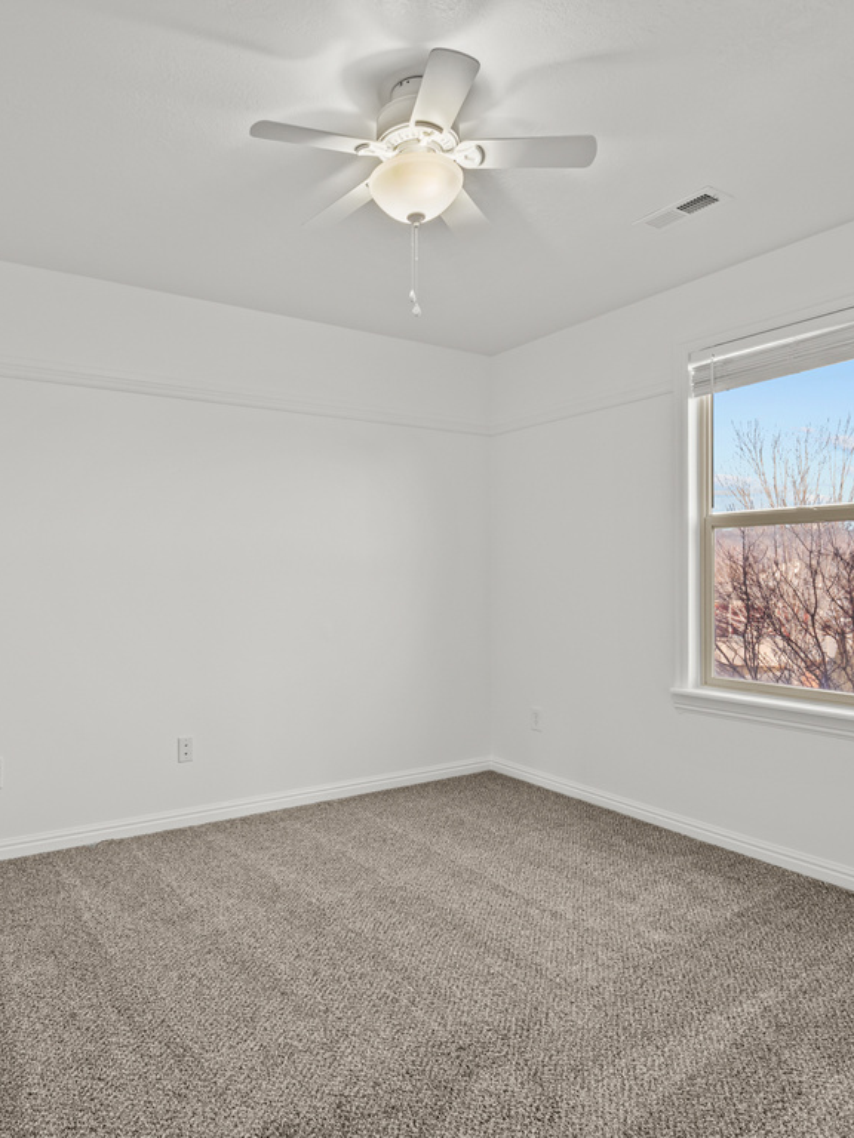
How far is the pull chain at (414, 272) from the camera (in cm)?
186.0
